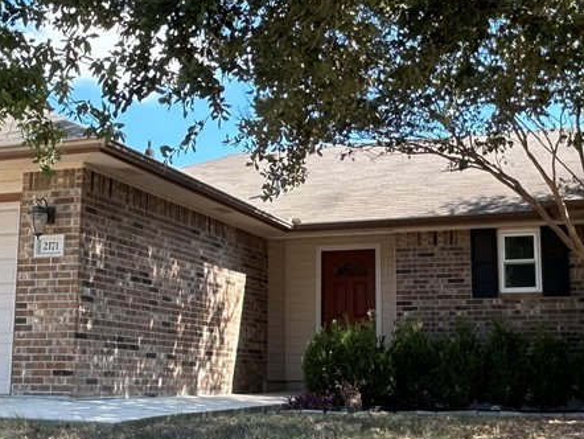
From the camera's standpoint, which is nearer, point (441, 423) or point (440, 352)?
point (441, 423)

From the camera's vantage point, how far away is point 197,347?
1199cm

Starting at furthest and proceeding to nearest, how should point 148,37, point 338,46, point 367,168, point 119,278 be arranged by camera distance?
point 367,168, point 119,278, point 338,46, point 148,37

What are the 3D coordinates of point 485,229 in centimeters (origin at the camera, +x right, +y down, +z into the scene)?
(297, 16, 1262)

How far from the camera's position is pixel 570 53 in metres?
5.38

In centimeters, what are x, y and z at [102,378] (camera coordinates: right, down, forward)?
(-224, 188, 965)

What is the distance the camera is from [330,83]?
5.53m

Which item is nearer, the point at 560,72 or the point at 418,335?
the point at 560,72

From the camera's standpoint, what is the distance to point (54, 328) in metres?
9.27

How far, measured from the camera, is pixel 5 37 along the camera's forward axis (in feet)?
12.8

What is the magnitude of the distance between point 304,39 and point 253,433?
3.91 m

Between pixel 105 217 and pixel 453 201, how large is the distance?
5692 millimetres

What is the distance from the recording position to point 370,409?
406 inches

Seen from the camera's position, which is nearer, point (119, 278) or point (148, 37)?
point (148, 37)

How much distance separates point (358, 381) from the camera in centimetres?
1080

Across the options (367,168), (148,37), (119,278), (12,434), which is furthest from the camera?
(367,168)

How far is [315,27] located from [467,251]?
858 centimetres

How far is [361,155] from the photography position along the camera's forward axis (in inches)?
661

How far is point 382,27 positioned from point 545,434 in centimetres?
422

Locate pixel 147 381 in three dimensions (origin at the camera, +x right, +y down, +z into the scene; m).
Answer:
(-1.87, 2.10, 10.60)

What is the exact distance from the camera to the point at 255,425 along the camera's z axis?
781 cm

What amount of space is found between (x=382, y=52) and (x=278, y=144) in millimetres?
1652

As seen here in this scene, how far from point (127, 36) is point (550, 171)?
9979 mm
